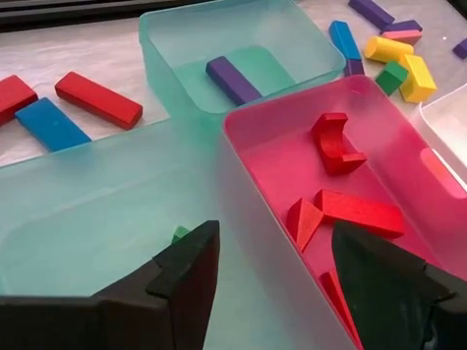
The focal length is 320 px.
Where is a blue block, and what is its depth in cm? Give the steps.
Pixel: (42, 118)
Endpoints: (39, 140), (64, 115)
Apparent size = sqrt((64 - 39)**2 + (140 - 115)**2) = 35 px
Physical size ~ 3.0 cm
Distance from the camera = focal length * physical size / apparent size = 320 * 3.0 / 35 = 27.4 cm
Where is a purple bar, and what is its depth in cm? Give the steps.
Pixel: (237, 87)
Endpoints: (222, 91), (241, 73)
Apparent size = sqrt((241 - 222)**2 + (91 - 73)**2) = 26 px
Physical size ~ 2.9 cm
Distance from the camera = focal length * physical size / apparent size = 320 * 2.9 / 26 = 35.7 cm
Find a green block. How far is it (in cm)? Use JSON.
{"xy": [392, 77], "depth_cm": 41.4}
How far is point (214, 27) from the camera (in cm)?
34.9
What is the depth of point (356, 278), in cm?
8.5
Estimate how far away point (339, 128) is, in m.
0.353
